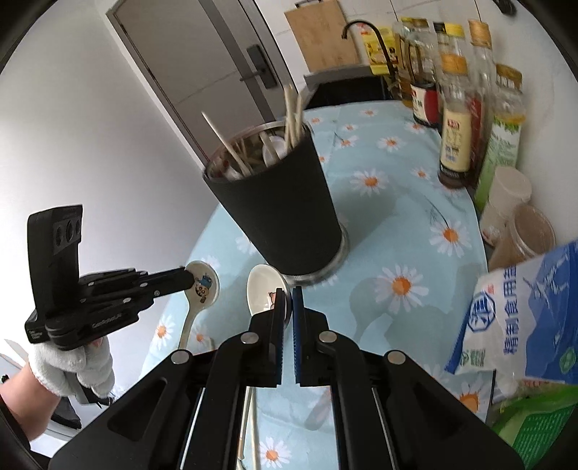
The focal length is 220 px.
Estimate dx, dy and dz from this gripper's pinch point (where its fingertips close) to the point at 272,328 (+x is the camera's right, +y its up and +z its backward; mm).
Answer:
(-7, 1, 44)

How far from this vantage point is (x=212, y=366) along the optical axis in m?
0.062

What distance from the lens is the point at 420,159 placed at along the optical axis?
32.6 centimetres

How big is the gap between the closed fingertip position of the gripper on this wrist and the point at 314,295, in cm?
13.5

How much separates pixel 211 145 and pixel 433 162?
152.1cm

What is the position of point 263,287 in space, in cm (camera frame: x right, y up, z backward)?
(-1.5, -3.1, -14.3)

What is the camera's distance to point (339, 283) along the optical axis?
25.5 cm

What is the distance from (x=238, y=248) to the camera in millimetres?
355

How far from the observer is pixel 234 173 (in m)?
0.231

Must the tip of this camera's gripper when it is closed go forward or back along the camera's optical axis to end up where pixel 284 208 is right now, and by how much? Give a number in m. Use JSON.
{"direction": "forward", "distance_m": 0.056}

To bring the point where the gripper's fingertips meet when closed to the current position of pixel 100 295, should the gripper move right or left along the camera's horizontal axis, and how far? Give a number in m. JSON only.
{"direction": "left", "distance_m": 0.154}

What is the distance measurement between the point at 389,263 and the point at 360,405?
22.3 centimetres

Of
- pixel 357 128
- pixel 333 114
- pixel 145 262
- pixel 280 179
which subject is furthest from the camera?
pixel 145 262

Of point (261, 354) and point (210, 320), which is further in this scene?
point (210, 320)

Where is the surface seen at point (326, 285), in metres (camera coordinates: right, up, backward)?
(0.048, -0.054, -0.259)

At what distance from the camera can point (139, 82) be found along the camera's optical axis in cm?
100.3

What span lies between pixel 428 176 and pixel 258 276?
12.55 inches

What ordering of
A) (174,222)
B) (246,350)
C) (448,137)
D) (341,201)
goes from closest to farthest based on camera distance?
1. (246,350)
2. (448,137)
3. (341,201)
4. (174,222)

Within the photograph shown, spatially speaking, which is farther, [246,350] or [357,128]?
[357,128]

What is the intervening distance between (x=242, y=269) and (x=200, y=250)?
0.384ft

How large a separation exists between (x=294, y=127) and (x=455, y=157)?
0.238 m

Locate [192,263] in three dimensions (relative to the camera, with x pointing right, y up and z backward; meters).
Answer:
(-0.088, -0.022, -0.195)

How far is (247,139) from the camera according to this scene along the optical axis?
0.228 m

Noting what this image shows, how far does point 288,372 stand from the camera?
21.0cm

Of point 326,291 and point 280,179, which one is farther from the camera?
point 326,291

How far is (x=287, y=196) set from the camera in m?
0.179

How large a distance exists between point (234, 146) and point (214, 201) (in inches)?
68.95
